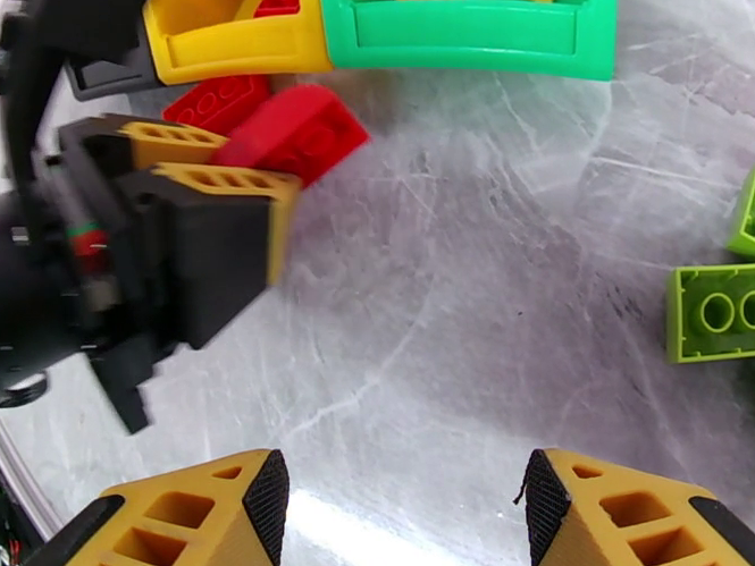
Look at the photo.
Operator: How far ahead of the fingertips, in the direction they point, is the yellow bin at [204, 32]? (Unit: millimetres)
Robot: 185 mm
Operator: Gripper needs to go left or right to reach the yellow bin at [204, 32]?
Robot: left
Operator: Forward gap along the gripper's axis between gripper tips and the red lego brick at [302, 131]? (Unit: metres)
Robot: 0.105 m
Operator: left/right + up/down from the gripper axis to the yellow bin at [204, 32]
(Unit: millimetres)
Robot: left by 105 mm / up by 79 mm
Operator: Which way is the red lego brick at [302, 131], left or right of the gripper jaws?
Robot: left
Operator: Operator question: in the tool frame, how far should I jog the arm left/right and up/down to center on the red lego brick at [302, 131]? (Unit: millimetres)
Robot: left by 37 mm / up by 42 mm
